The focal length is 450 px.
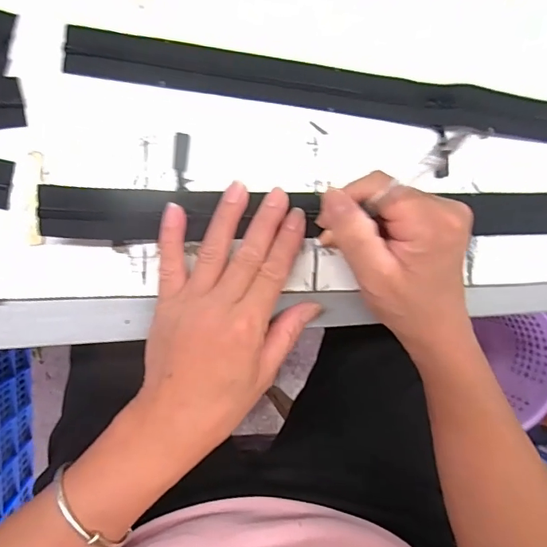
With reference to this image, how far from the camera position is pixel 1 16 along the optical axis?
10.55 inches

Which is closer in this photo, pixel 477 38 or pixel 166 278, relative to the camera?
pixel 166 278

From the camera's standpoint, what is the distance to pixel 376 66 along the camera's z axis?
31.5 centimetres

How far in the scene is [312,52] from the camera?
1.009 feet

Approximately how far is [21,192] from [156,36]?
13.4 centimetres

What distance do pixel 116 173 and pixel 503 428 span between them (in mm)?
300

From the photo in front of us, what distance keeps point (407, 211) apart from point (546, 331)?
2.523 feet

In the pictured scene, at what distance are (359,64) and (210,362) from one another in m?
0.223

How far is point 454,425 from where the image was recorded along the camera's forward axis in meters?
0.310

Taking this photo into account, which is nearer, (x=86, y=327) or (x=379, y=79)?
(x=86, y=327)

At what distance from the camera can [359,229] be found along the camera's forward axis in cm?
25.2

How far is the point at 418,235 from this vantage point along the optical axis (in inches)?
9.79

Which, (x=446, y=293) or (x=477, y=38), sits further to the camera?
(x=477, y=38)

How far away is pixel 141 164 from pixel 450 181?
0.214 meters

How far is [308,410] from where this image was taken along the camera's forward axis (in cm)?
47.9

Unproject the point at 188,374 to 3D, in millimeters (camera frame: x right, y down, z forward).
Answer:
(-50, 59, 257)

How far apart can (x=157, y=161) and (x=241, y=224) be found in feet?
0.227

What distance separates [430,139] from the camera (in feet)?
1.073

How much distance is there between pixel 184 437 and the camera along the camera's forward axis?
256 millimetres

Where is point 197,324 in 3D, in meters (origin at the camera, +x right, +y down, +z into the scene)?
(-0.045, 0.030, 0.259)

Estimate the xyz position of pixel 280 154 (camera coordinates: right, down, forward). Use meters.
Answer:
(0.004, -0.080, 0.305)
